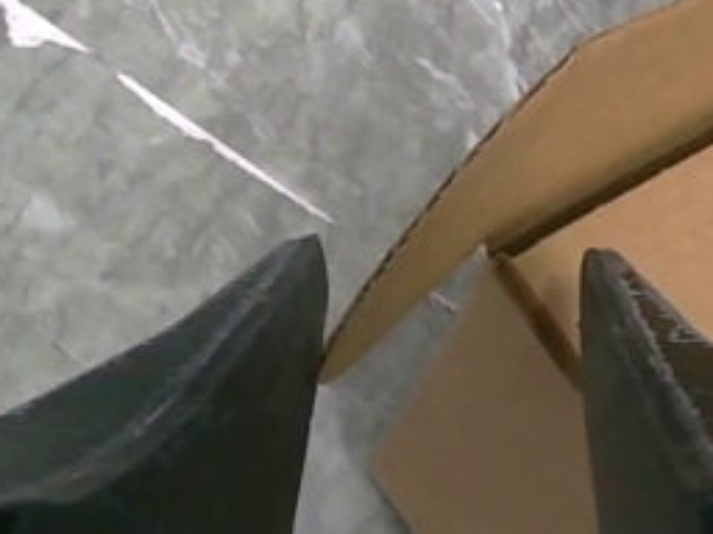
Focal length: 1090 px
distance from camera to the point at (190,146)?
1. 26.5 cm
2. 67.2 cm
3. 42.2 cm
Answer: 1. 26.5 cm
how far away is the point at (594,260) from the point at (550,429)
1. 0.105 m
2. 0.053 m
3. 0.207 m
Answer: 2. 0.053 m
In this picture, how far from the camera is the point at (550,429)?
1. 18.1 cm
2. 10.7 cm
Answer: 1. 18.1 cm
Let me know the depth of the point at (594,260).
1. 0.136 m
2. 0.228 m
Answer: 1. 0.136 m
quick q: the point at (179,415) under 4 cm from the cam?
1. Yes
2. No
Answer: 2. No
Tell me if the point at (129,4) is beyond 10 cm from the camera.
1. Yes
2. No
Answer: 1. Yes
